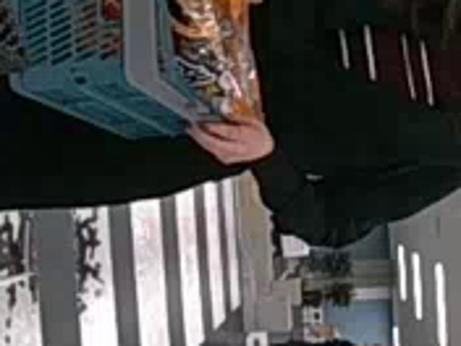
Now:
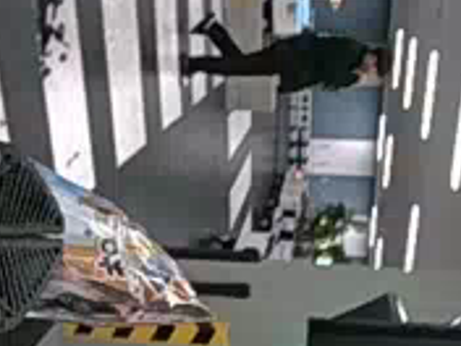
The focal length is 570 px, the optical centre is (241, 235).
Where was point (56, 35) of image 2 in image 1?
[92, 273]
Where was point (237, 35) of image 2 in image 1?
[250, 262]
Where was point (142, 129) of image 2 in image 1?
out of view
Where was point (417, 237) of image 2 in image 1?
out of view
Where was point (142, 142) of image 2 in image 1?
out of view
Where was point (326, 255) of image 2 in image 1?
out of view
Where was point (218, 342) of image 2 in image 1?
out of view
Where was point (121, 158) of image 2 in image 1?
out of view
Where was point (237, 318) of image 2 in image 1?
out of view
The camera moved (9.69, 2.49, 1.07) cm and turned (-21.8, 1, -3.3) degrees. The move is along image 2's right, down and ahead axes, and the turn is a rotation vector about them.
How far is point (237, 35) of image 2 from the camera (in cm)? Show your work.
In image 1: (250, 262)
Lens distortion: small
Without the rotation = (250, 262) rotated by (21.8, -1, 3.3) degrees = (245, 38)
Shift in x = 245 - 237 = 8 px, too small to triangulate
Depth ≈ 661.3 cm
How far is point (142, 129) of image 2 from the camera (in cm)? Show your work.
In image 1: out of view, so can't triangulate
Depth ≈ 369.6 cm
